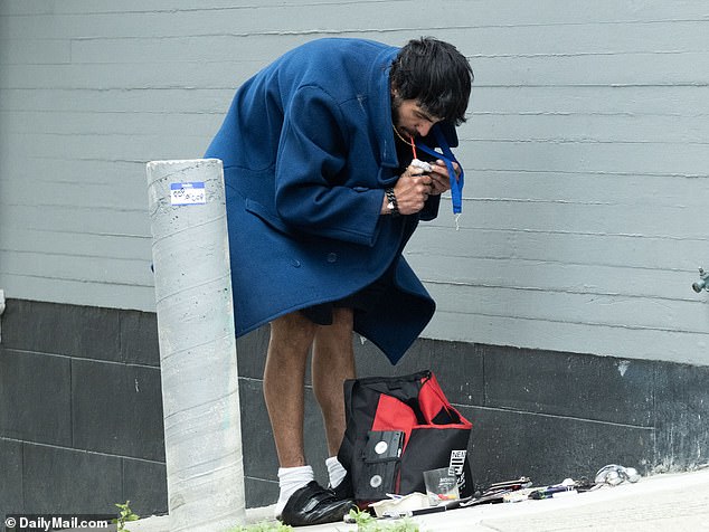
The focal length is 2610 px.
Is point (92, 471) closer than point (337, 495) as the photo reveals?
No

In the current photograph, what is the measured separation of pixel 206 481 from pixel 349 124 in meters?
1.54

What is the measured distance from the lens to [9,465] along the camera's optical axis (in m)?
15.6

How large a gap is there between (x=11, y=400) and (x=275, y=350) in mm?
5837

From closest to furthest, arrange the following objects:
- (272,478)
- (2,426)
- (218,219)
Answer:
1. (218,219)
2. (272,478)
3. (2,426)

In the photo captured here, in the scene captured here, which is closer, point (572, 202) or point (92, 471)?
point (572, 202)

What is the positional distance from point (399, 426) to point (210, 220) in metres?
1.32

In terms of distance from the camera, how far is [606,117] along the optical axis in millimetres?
10148

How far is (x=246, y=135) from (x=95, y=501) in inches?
201

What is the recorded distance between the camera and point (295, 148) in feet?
30.5

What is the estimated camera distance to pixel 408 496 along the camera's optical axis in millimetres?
9320

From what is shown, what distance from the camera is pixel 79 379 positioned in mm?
14781

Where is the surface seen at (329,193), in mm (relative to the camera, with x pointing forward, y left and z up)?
(9352, 90, 258)

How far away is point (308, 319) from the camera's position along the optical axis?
986 centimetres

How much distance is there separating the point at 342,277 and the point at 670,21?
1.56 metres

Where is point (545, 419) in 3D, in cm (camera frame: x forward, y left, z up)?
(1071, -78, -63)

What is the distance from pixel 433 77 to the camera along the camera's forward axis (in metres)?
9.16

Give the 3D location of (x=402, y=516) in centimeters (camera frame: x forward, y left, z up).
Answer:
(914, -17, -88)

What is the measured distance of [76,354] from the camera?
14.8 m

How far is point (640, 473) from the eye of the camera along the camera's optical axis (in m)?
10.2

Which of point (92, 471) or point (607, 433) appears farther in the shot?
point (92, 471)

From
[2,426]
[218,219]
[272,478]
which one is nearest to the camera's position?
[218,219]

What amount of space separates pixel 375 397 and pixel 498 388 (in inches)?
58.4
